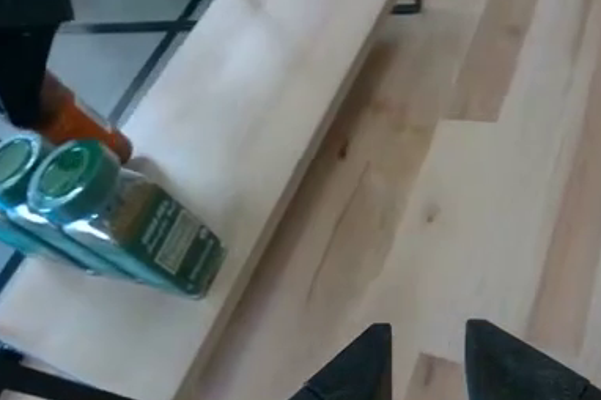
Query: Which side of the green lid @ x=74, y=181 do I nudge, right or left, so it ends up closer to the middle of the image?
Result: left
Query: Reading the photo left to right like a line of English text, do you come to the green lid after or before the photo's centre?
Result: before
